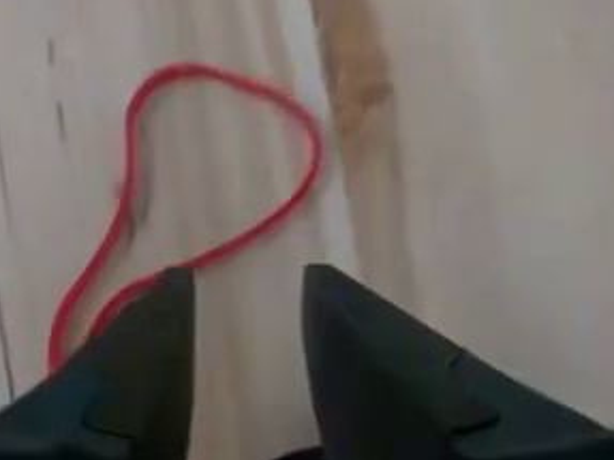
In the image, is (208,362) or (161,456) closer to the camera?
(161,456)

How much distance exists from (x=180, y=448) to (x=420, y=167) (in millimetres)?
104

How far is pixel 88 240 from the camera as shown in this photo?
0.496 ft

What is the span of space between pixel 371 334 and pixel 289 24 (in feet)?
0.346

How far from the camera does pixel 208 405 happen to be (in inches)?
6.00

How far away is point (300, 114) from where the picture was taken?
0.165m

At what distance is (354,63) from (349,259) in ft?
0.156

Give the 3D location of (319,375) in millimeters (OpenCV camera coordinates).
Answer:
(1, 19, 97)

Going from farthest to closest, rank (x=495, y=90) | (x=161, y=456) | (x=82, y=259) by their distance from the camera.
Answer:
1. (x=495, y=90)
2. (x=82, y=259)
3. (x=161, y=456)

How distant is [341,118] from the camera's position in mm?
167

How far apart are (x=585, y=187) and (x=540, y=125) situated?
1.8 centimetres

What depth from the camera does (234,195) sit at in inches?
6.28

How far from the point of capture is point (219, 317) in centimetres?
15.5

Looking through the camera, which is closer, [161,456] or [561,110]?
[161,456]

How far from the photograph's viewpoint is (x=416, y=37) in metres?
0.174

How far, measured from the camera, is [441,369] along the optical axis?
7.5cm

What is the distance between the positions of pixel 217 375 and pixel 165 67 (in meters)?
0.072

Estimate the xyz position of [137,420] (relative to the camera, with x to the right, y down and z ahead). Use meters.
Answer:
(-0.015, 0.017, 0.060)

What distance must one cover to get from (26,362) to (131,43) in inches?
3.04

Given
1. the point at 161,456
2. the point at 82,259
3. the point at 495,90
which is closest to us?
the point at 161,456

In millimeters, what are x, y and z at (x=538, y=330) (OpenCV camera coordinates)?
(51, 22, 170)

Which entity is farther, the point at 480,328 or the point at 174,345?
the point at 480,328

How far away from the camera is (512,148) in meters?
0.175
